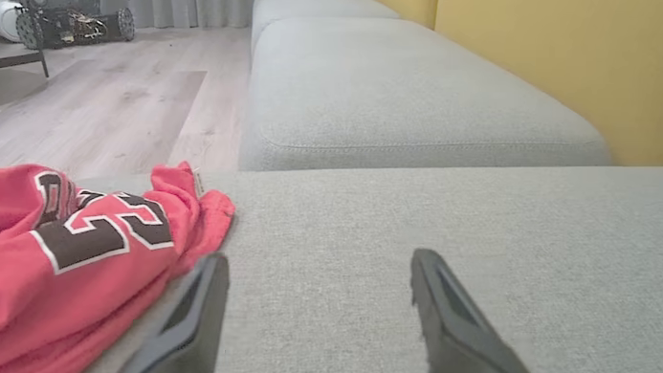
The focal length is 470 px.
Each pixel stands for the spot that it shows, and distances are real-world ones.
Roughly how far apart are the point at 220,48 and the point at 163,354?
3039 millimetres

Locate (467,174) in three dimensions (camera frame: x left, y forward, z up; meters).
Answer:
(-0.141, 0.492, 0.012)

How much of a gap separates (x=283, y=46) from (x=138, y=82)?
1316 mm

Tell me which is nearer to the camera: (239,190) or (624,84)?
(239,190)

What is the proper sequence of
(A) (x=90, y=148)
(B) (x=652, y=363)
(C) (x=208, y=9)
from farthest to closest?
(C) (x=208, y=9) > (A) (x=90, y=148) > (B) (x=652, y=363)

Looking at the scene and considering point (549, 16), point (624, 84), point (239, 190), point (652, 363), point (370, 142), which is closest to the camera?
point (652, 363)

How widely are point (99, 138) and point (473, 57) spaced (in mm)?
1195

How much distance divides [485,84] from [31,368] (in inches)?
31.38

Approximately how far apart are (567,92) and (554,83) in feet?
0.166

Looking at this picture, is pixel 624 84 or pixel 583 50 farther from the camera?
pixel 583 50

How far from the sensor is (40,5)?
9.258 ft

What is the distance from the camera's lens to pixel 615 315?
0.933 feet

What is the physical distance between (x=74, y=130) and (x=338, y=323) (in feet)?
5.361

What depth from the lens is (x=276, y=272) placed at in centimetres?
31.8

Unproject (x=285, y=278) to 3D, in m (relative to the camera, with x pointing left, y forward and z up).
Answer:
(0.031, 0.312, -0.063)

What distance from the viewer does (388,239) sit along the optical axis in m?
0.356

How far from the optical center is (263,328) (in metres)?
0.270

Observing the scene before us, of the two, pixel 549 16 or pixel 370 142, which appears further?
pixel 549 16

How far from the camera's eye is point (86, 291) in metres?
0.238

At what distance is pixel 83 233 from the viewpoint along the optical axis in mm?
242

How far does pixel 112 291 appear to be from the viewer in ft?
0.814

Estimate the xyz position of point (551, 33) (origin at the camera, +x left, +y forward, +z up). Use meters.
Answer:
(-0.436, 0.958, 0.301)

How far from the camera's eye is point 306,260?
1.083 feet
